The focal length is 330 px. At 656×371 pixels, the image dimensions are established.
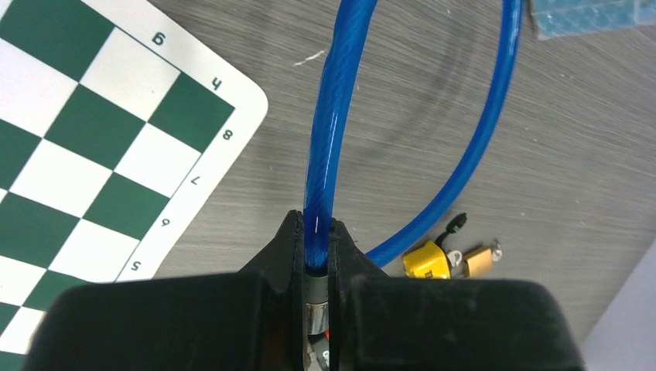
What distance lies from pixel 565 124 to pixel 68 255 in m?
0.451

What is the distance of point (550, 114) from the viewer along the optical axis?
334mm

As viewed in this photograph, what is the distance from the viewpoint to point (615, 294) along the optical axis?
0.592 meters

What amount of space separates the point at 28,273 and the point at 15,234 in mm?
28

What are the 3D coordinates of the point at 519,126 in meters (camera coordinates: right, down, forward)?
(0.187, -0.059, 0.323)

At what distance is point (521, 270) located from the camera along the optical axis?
1.426ft

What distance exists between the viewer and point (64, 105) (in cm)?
17.9

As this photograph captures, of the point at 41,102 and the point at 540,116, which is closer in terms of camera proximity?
the point at 41,102

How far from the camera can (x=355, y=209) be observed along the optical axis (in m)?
0.287

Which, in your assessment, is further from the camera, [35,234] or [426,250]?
[426,250]

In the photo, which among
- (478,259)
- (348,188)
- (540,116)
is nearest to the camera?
(348,188)

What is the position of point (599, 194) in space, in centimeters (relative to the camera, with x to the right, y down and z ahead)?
(35.6, 1.0, 43.2)

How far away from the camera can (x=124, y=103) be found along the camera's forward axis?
19.0 cm

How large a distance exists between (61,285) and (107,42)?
0.158 meters

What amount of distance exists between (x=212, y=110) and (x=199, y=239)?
0.310 feet

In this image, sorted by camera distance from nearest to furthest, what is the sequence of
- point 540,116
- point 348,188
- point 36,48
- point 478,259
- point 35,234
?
point 36,48, point 35,234, point 348,188, point 540,116, point 478,259

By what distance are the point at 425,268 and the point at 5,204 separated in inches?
12.27

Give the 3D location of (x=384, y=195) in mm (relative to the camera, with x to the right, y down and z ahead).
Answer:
(50, 8, 294)

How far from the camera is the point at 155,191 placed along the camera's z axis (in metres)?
0.216

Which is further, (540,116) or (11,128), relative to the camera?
(540,116)

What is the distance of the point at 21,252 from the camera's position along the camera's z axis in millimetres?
199

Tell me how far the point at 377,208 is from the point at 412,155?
0.055 metres

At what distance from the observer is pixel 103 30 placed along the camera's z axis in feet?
0.568
